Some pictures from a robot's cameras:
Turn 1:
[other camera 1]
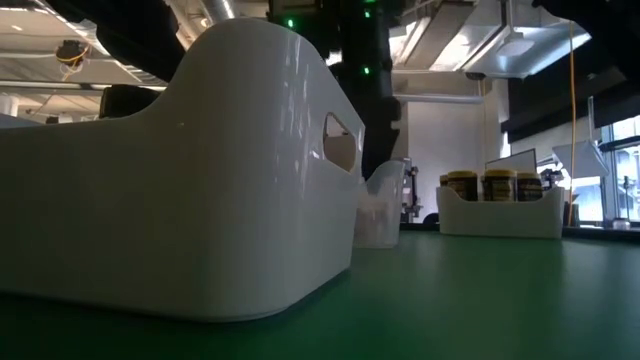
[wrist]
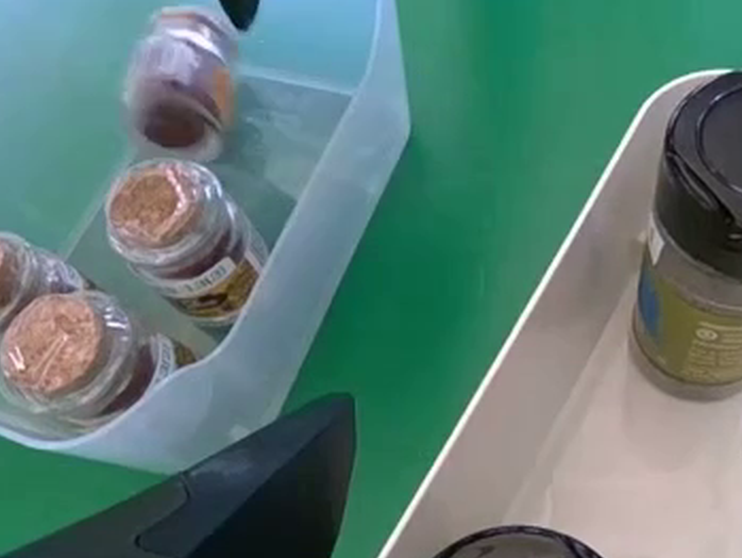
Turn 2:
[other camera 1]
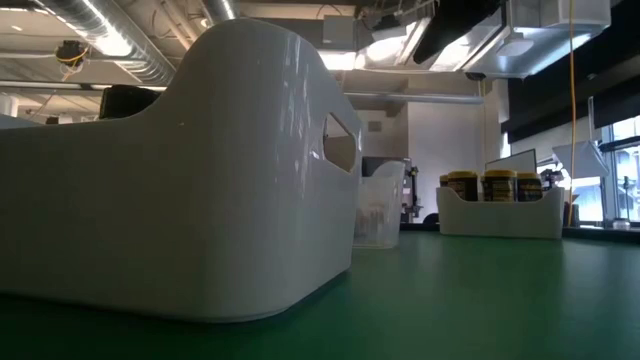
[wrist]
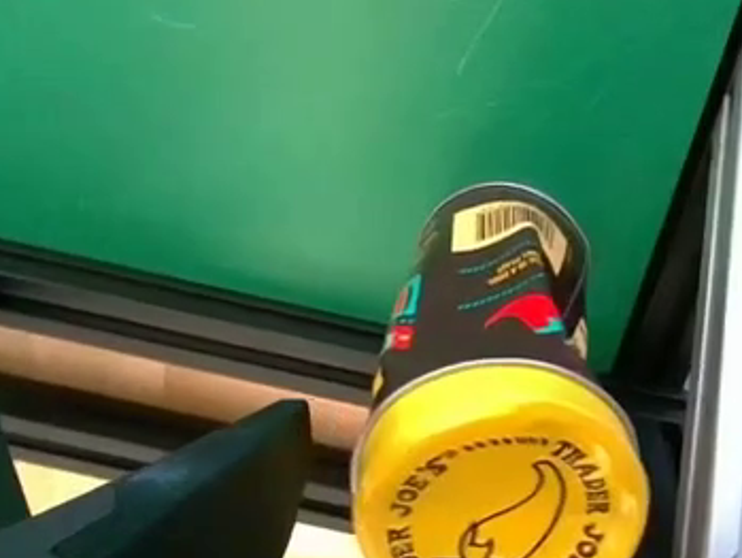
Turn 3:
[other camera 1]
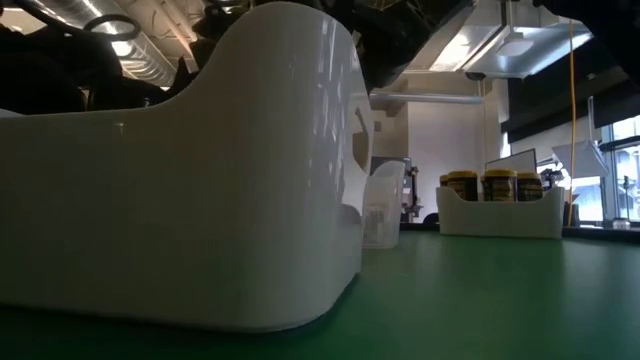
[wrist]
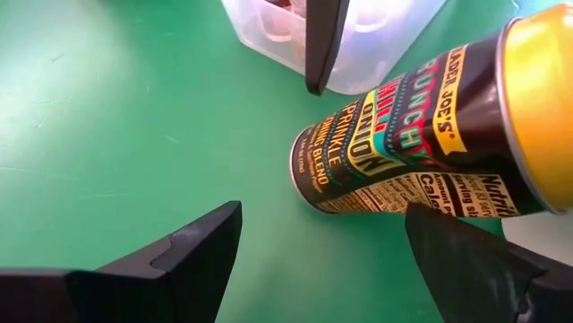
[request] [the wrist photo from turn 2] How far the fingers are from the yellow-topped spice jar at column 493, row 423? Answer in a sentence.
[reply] The gap is 0.013 meters.
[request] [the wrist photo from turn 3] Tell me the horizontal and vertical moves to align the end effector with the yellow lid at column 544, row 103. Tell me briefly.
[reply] Approximately 0.043 meters right and 0.047 meters up.
